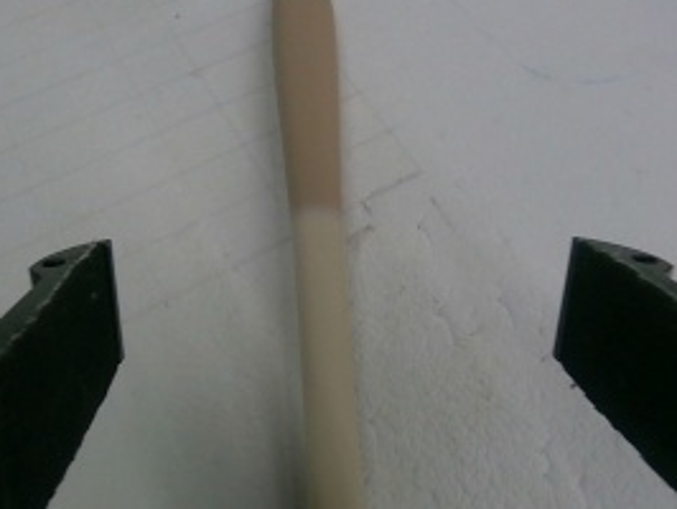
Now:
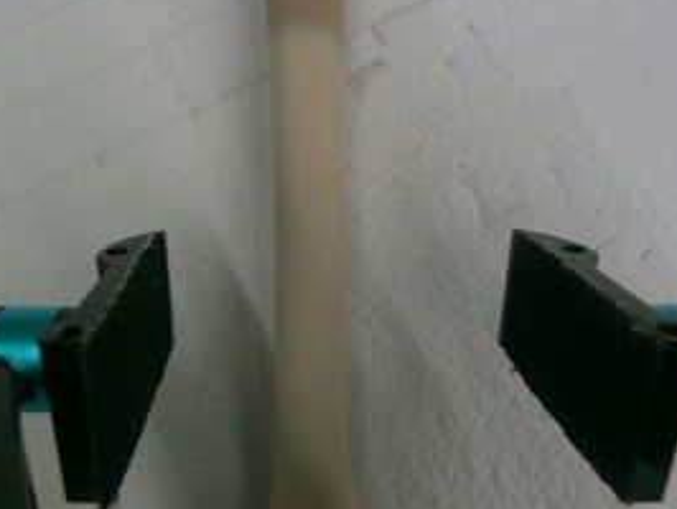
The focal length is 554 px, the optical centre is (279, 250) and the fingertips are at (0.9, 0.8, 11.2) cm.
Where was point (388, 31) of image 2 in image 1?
[373, 205]
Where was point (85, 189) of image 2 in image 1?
[154, 326]
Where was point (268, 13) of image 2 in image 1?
[287, 195]
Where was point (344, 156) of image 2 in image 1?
[348, 296]
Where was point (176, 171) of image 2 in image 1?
[222, 311]
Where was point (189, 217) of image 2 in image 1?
[234, 344]
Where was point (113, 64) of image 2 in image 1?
[175, 234]
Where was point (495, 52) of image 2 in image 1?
[452, 217]
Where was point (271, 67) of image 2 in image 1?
[291, 230]
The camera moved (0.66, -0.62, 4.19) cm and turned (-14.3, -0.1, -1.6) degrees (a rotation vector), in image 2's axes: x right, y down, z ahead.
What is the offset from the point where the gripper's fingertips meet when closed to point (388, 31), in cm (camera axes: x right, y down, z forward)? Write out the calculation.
In image 1: (373, 205)
Lens distortion: small
With the camera's turn undone = (373, 205) rotated by (14.3, 0.1, 1.6) degrees = (382, 63)
Disparity in y = 63 - 31 = 32 px
Pixels from centre = 63 - 250 = -187 px
Depth = (focal length * move down - pixels from centre * move ahead) / disparity = (554 * (-0.62) - (-187) * 4.19) / 32 = (-343.48 - (-783.53)) / 32 = 440.05 / 32 = 13.8 cm
Right of the camera = (x - centre x) * depth / focal length = (388 - 279) * 13.8 / 554 = 2.7 cm
Down from the camera = (y - centre y) * depth / focal length = (31 - 250) * 13.8 / 554 = -5.5 cm
Offset = (right, down, depth) - fingertips = (2.7, -5.5, 13.8) - (0.9, 0.8, 11.2) = (1.8, -6.3, 2.6) cm
Between the fingers? no
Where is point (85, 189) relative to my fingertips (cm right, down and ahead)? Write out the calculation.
In image 1: (154, 326)
Lens distortion: small
With the camera's turn undone = (154, 326) rotated by (14.3, 0.1, 1.6) degrees = (155, 183)
Disparity in x = 155 - 85 = 70 px
Pixels from centre = 155 - 279 = -124 px
Depth = (focal length * move right - pixels from centre * move ahead) / disparity = (554 * 0.66 - (-124) * 4.19) / 70 = (365.64 - (-519.56)) / 70 = 885.2 / 70 = 12.6 cm
Right of the camera = (x - centre x) * depth / focal length = (85 - 279) * 12.6 / 554 = -4.4 cm
Down from the camera = (y - centre y) * depth / focal length = (189 - 250) * 12.6 / 554 = -1.4 cm
Offset = (right, down, depth) - fingertips = (-4.4, -1.4, 12.6) - (0.9, 0.8, 11.2) = (-5.3, -2.2, 1.4) cm
Between the fingers? no
